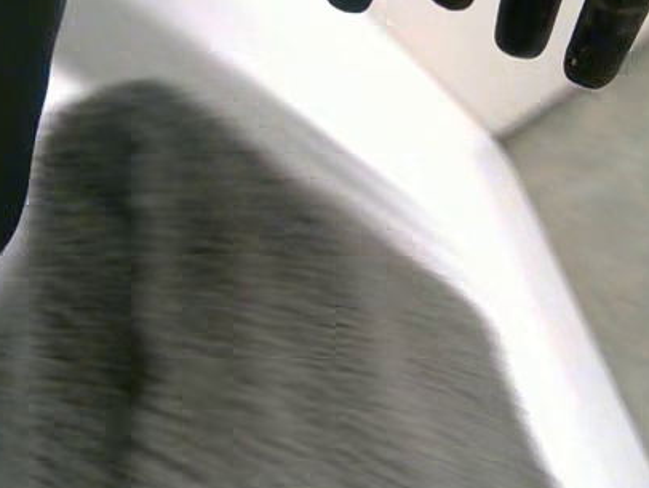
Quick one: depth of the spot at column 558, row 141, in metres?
~0.822 m
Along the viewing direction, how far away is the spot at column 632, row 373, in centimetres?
~64.6 cm
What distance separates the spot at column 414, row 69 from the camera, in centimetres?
~73.1 cm
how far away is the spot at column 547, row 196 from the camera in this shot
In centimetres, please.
~80.1 cm
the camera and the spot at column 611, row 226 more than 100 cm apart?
no
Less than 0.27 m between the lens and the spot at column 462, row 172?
no
